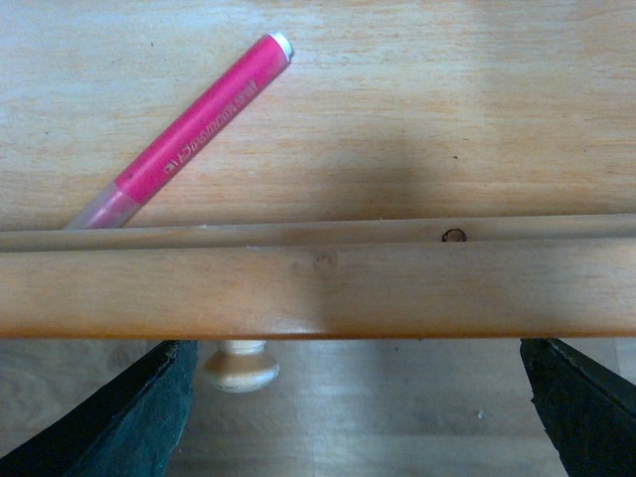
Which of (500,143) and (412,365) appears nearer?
(500,143)

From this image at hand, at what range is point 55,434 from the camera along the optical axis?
0.063m

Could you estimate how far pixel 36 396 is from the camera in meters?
0.470

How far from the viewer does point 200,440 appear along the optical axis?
438 mm

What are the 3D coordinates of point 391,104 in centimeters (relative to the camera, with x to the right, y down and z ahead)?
(2.9, -5.5, 15.7)

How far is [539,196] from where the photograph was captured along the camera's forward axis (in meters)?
0.147

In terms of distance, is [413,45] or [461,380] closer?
[413,45]

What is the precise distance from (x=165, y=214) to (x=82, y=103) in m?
0.064

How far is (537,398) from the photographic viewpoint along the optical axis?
0.090 metres

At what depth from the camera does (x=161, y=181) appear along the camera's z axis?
15.0cm

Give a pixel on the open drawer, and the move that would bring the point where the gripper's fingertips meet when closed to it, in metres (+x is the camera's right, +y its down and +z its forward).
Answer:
(318,288), offset (-0.008, -0.015, -0.032)

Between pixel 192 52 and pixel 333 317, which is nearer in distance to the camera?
pixel 333 317

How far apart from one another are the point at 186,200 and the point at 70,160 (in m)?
0.054

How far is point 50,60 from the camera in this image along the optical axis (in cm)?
17.1

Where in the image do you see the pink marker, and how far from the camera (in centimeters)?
(189, 128), 14.9 centimeters

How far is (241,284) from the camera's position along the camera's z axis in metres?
0.071

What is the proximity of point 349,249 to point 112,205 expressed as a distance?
0.358 ft

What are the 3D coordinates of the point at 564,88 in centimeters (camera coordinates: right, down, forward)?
(9.9, -6.2, 15.8)

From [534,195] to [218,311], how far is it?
128 mm
